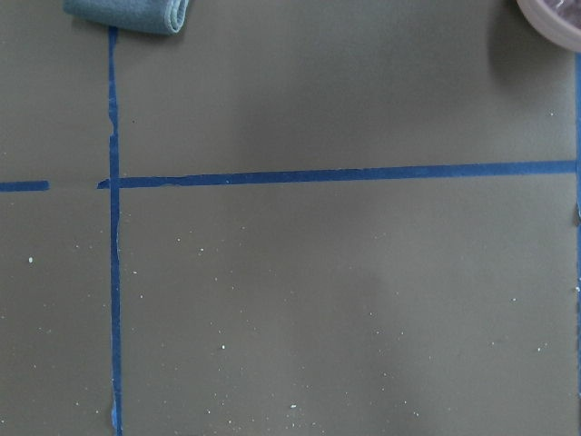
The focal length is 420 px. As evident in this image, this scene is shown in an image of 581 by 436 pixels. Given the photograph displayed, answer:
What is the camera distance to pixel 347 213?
14.05 inches

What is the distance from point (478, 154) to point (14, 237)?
1.453 feet

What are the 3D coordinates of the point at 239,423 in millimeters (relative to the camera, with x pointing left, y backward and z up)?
(47, -378, -187)

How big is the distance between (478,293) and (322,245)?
0.13 metres

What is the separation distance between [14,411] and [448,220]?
1.511ft

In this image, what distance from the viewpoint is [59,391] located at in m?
0.41

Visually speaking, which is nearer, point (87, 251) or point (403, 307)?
point (403, 307)

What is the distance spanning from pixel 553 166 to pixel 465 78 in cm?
9.7

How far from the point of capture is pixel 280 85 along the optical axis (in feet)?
1.20

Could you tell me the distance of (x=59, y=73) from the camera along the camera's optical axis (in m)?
0.41

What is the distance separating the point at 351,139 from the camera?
0.35 meters

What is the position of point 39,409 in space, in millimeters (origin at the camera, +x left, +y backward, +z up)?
(252, -417, -192)

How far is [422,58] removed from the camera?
13.53 inches

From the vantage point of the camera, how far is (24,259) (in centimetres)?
41.9

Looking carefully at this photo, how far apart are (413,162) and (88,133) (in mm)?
303

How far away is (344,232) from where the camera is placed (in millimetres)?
358

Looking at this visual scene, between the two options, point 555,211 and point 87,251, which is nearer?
point 555,211

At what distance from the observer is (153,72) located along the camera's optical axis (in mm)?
390

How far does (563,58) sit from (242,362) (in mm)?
363

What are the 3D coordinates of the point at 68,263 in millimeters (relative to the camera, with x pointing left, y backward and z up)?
(218, -409, -46)

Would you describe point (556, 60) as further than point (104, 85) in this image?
No
